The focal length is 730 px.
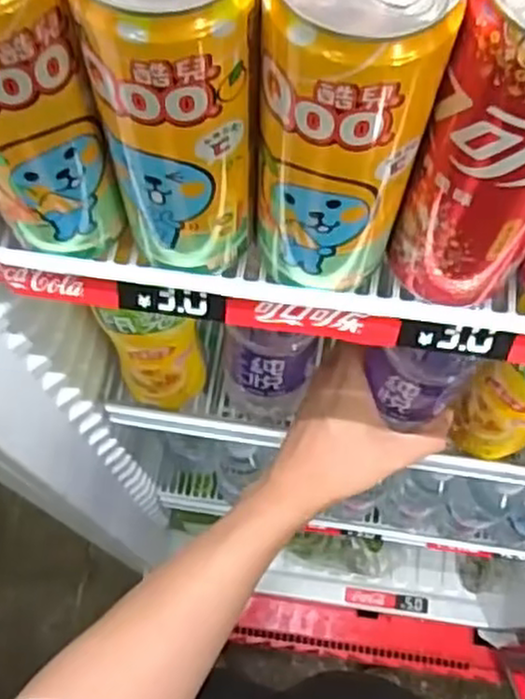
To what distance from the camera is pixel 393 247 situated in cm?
31.6

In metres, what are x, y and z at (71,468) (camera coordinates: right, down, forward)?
(-0.149, 0.093, 0.564)

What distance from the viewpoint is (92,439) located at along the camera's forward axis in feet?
1.97

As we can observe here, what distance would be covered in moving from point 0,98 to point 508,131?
0.509 feet

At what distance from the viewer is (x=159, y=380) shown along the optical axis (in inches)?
20.12

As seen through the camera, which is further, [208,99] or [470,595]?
[470,595]

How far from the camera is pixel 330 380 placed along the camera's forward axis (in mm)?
486

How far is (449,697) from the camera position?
1474 millimetres

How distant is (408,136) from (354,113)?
0.115 feet

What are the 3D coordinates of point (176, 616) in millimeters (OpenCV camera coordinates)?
(-52, 160, 430)

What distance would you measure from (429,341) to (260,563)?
0.693 feet

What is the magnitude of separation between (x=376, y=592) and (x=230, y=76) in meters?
1.06

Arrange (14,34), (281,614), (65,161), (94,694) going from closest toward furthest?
(14,34) < (65,161) < (94,694) < (281,614)

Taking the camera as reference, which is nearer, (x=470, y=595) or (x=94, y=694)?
(x=94, y=694)

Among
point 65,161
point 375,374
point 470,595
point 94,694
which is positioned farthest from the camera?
point 470,595

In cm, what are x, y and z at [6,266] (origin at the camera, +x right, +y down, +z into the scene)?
(-11.5, -3.7, 32.6)

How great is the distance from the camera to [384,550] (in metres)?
1.02

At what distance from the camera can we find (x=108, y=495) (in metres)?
0.71

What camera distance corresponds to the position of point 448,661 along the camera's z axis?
1180mm

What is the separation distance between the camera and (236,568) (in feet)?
1.49

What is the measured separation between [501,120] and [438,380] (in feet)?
0.80

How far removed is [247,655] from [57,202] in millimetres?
1316

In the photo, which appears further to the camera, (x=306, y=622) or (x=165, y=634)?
(x=306, y=622)
